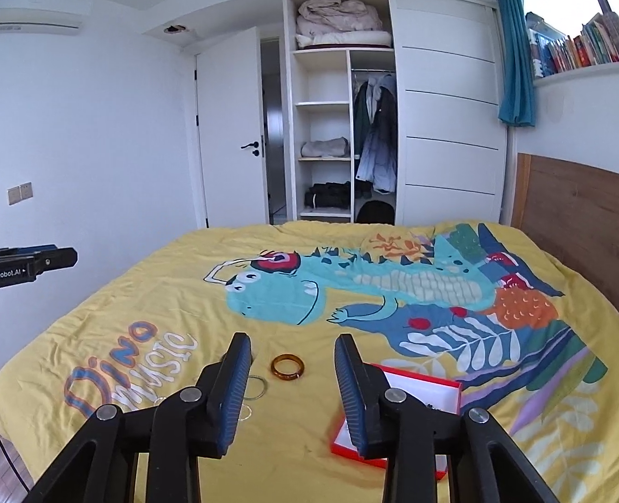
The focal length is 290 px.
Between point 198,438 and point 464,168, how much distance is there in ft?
6.20

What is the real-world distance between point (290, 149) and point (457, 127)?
3.480 feet

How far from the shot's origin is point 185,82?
2.18 meters

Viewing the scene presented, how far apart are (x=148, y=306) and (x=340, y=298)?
2.042 feet

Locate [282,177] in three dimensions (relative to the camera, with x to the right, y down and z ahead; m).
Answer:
(-0.215, -0.605, 2.271)

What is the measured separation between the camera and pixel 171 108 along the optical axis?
2107 millimetres

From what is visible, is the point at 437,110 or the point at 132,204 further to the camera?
the point at 132,204

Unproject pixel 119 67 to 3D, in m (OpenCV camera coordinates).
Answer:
(-1.366, -1.403, 1.427)

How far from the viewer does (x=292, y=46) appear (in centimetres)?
154.5

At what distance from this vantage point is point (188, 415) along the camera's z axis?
0.205ft

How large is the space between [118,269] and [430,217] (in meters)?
2.19

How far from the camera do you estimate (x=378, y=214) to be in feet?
7.03

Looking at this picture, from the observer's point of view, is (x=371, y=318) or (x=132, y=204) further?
(x=132, y=204)

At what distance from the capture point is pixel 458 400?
44.4 cm

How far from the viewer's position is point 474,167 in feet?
5.04

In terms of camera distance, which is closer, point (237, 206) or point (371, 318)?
point (371, 318)

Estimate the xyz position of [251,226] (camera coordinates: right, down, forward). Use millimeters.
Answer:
(-321, -144, 1576)

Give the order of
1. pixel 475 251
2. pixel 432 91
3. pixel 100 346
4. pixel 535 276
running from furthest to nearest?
1. pixel 432 91
2. pixel 475 251
3. pixel 535 276
4. pixel 100 346

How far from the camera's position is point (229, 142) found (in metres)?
2.17

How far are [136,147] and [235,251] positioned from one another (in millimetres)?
1410

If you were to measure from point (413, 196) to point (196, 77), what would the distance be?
2.17 meters

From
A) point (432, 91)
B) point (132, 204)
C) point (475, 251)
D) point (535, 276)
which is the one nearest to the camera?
point (535, 276)

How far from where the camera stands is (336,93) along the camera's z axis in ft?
6.51
